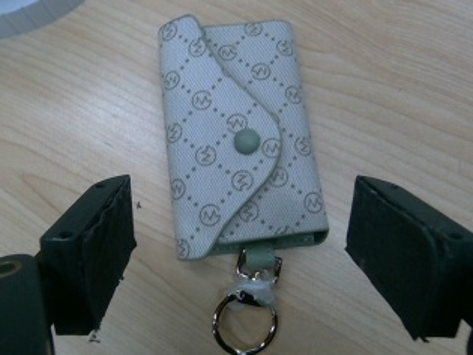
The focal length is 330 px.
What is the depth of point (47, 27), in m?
0.174
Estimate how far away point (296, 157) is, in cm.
13.6
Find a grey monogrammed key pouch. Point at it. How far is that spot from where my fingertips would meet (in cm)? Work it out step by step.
Where the fingertips would meet: pixel (238, 193), depth ≈ 11.2 cm
Grey monogrammed key pouch: pixel (242, 167), depth ≈ 13.0 cm
Forward = object depth − fingertip depth = 13.0 − 11.2 = 1.8 cm
Right of the fingertips ≈ 0.3 cm
Down from the fingertips ≈ -0.9 cm
Distance = √(forward² + right² + down²) = √(1.8² + 0.3² + (-0.9)²) = 2.0 cm
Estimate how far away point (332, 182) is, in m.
0.155
